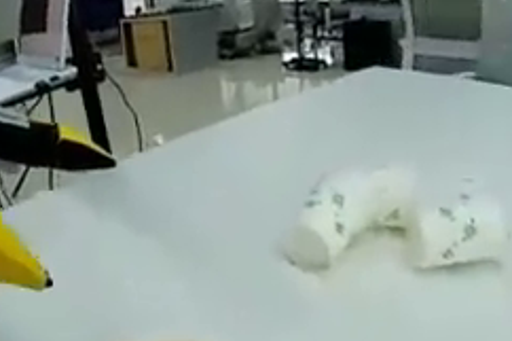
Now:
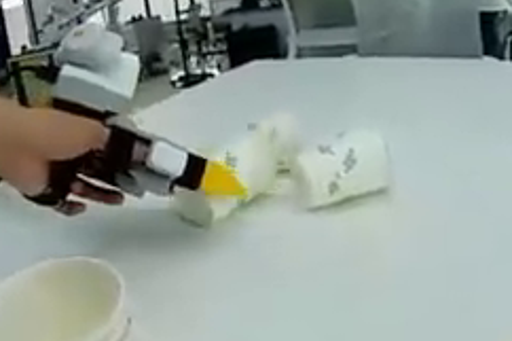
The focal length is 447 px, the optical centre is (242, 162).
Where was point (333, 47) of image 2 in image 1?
[449, 60]
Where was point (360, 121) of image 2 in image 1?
[477, 171]
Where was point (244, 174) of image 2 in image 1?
[352, 216]
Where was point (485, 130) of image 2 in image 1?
out of view
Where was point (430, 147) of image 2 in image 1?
out of view
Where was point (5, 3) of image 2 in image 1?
out of view
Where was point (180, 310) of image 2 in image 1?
out of view
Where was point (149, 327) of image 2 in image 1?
out of view
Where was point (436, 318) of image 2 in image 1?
out of view
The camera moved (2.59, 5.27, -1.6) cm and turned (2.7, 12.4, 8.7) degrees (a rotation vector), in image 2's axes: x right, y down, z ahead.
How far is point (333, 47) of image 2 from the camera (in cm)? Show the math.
Same point in image 1: (449, 60)
Lens distortion: too large to triangulate
Depth by eye ≈ 224.0 cm
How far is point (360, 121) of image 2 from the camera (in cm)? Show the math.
Same point in image 1: (477, 171)
Lens distortion: too large to triangulate
Depth by eye ≈ 65.4 cm
